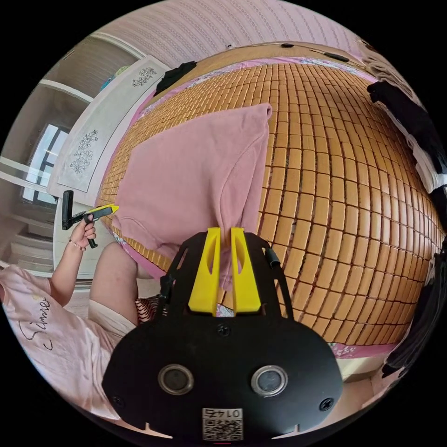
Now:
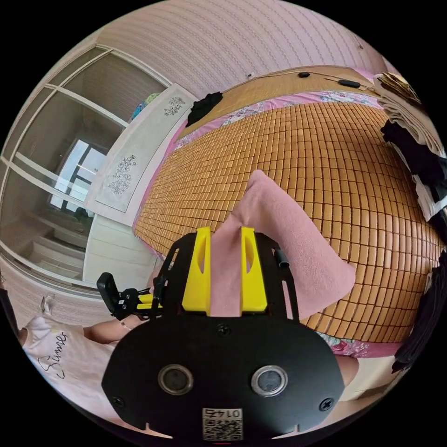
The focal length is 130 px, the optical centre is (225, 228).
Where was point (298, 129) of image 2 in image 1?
[266, 82]
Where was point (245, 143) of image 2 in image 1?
[203, 99]
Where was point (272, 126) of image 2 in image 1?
[236, 81]
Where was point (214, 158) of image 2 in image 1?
[170, 118]
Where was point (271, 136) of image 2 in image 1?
[233, 89]
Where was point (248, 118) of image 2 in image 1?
[214, 78]
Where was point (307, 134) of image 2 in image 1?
[275, 85]
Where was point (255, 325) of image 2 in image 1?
on the gripper
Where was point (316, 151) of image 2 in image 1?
[284, 98]
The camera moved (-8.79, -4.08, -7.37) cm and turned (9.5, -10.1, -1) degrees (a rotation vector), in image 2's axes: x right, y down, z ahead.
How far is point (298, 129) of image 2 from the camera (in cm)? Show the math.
Match in image 1: (266, 82)
Lens distortion: too large to triangulate
Depth by eye: about 33.7 cm
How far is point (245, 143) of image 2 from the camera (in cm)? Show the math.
Match in image 1: (203, 99)
Lens distortion: too large to triangulate
Depth by eye: about 46.6 cm
